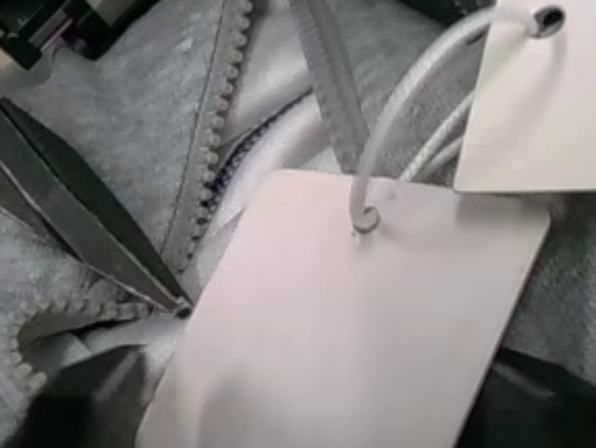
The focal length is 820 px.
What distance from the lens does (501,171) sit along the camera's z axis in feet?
0.310

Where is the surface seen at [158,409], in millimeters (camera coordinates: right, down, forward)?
(-19, 26, 111)

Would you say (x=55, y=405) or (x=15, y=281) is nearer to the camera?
(x=55, y=405)

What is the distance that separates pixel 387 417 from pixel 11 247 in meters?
0.088

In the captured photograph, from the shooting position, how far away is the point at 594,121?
0.297ft

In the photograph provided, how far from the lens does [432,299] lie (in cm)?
9.8

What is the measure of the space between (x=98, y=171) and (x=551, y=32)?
0.086 m

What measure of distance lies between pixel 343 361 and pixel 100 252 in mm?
51

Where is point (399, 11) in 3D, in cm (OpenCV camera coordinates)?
(1.6, -3.3, 13.5)

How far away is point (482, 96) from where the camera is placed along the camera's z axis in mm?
99

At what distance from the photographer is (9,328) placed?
0.448ft

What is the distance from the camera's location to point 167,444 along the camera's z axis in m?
0.106

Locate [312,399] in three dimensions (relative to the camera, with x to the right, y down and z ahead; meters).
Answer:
(0.002, 0.021, 0.099)

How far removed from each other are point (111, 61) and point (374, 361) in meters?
0.100

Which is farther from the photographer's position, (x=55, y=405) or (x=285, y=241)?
(x=285, y=241)

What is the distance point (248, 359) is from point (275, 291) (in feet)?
0.033

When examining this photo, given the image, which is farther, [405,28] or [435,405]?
[405,28]

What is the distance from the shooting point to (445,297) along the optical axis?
9.7 centimetres

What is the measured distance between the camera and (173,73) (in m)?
0.156

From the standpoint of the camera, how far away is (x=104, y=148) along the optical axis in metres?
0.156

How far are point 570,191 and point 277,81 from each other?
6.7 centimetres
